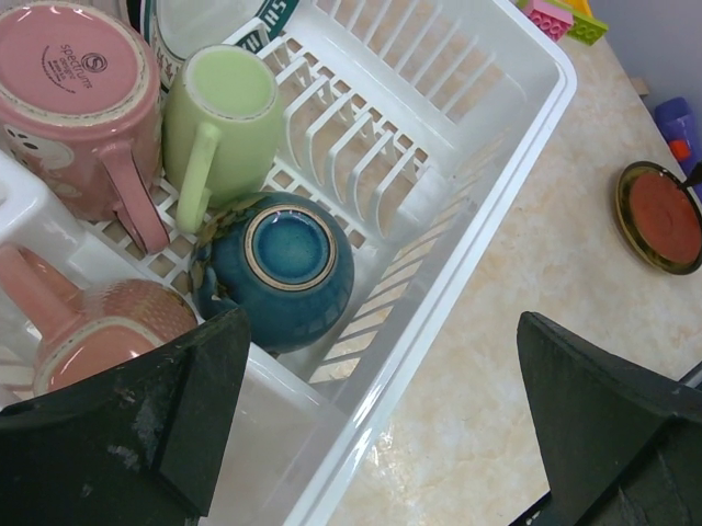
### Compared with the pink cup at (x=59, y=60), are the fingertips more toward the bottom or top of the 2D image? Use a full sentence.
The fingertips are closer to the bottom edge than the pink cup at (x=59, y=60).

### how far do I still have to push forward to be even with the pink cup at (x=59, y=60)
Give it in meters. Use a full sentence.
Moving straight along its axis, the tool tip reaches the level of the pink cup at (x=59, y=60) after 0.157 m.

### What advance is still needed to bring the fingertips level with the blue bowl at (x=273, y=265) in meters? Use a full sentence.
Counting only the direction the gripper points, the blue bowl is ahead of the jaw tips by 0.113 m.

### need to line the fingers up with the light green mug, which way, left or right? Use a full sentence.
To grasp the light green mug, the jaws have to slide left.

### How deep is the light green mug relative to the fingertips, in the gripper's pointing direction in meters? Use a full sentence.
The remaining forward travel before the fingers are even with the light green mug is 0.165 m.

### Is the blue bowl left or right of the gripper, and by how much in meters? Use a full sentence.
The TCP must translate sideways to align with the blue bowl, by 0.068 m left.

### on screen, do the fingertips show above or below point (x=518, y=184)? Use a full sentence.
The fingertips appear below point (x=518, y=184) in the shot.

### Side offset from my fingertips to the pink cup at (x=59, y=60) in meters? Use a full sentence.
The left/right displacement of the pink cup at (x=59, y=60) relative to the tool tip is 0.167 m left.

